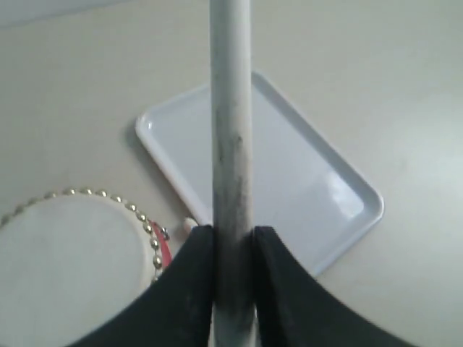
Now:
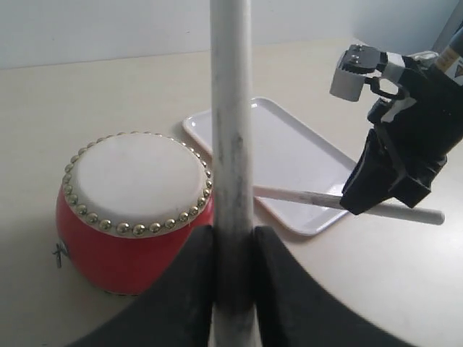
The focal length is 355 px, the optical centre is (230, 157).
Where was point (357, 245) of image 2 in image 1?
hidden
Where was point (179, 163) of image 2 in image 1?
[67, 273]
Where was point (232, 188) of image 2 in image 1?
moved
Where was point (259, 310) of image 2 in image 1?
on the gripper
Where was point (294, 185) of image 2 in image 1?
[271, 215]
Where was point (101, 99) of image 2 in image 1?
[37, 88]
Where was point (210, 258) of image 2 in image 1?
on the gripper
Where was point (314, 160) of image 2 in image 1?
[304, 172]
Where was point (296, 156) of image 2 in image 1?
[282, 166]
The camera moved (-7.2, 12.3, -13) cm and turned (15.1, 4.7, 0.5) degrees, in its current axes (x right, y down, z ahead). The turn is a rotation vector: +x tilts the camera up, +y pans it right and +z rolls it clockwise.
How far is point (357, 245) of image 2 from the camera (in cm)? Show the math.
Same point in image 1: hidden, so can't triangulate
Depth ≈ 43.0 cm
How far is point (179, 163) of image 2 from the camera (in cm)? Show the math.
Same point in image 1: (67, 273)
Lens distortion: small
Without the rotation = (67, 273) rotated by (-15.1, -4.7, -0.5) degrees = (5, 400)
Disparity in y = 400 - 163 = 237 px
Pixels from centre = 400 - 157 = 243 px
Depth = (focal length × move down - pixels from centre × move ahead) / disparity = (355 × 12.3 - 243 × (-13)) / 237 = (4366.5 - (-3159)) / 237 = 7525.5 / 237 = 31.8 cm
